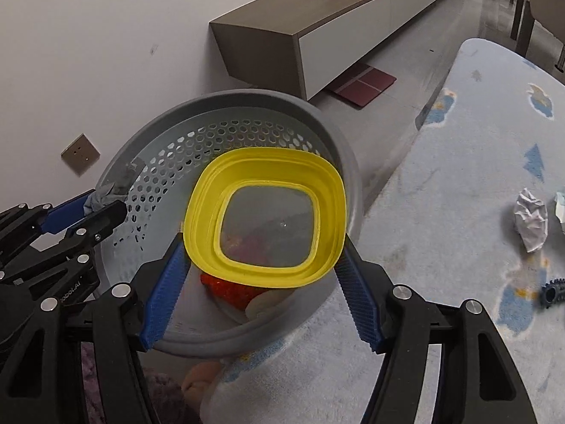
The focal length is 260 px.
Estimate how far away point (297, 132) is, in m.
0.269
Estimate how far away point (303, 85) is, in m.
0.614
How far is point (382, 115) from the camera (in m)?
0.830
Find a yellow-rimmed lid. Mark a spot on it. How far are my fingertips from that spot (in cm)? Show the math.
Where the fingertips would meet: pixel (263, 251), depth ≈ 12.9 cm
Yellow-rimmed lid: pixel (251, 178), depth ≈ 14.3 cm
Forward = object depth − fingertip depth = 14.3 − 12.9 = 1.4 cm
Right of the fingertips ≈ -0.6 cm
Down from the fingertips ≈ -3.6 cm
Straight-line distance = √(forward² + right² + down²) = √(1.4² + (-0.6)² + (-3.6)²) = 3.9 cm
